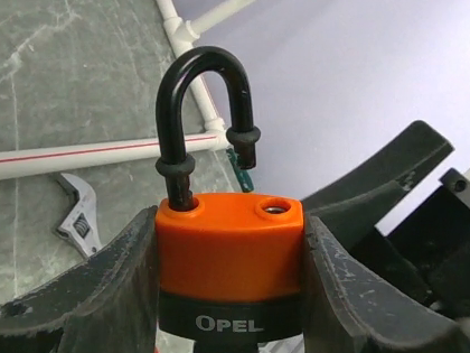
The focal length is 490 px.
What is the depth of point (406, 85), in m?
0.76
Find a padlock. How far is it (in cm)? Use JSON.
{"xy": [229, 235], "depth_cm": 12.6}
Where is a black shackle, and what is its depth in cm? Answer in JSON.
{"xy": [207, 57], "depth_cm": 12.4}
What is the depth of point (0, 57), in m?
0.50
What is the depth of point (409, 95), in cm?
75.7
